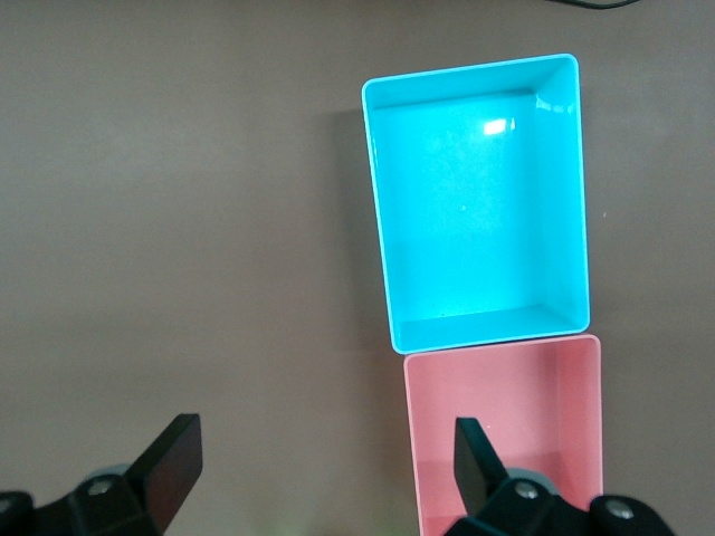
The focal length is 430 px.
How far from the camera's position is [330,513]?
669 millimetres

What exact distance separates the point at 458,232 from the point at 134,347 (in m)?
0.495

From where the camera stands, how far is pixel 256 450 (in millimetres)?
653

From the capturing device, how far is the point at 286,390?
637 millimetres

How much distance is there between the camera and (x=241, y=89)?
57.2 centimetres

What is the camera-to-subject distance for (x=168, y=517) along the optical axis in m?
0.125

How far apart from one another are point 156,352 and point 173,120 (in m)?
0.330

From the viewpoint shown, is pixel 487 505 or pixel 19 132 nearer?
pixel 487 505

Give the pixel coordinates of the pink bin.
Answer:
[417,446]

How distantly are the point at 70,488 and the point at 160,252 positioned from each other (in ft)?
1.325

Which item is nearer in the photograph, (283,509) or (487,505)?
(487,505)

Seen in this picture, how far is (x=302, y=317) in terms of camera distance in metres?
0.620

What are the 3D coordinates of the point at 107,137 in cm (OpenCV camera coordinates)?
(-34.3, -18.0, 58.3)

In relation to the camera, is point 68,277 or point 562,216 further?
point 68,277

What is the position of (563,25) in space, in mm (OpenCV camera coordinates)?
(265, -319, 557)

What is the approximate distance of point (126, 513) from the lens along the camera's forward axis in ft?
0.319

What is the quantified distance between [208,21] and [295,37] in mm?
115

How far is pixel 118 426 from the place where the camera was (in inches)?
25.50

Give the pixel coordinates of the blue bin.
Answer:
(385, 223)
